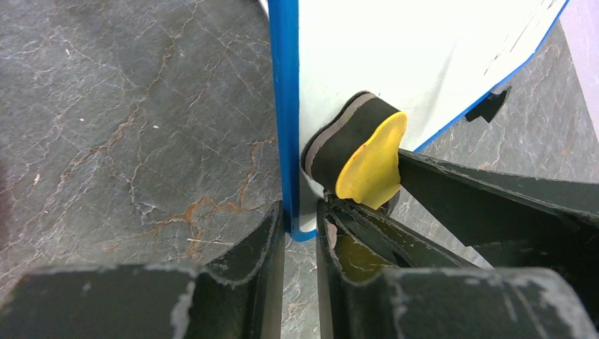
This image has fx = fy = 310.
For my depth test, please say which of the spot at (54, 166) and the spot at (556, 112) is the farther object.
The spot at (556, 112).

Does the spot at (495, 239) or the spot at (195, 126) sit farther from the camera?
The spot at (195, 126).

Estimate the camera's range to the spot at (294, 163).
4.3 inches.

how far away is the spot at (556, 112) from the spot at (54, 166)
19.2 inches.

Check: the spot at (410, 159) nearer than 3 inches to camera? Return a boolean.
False

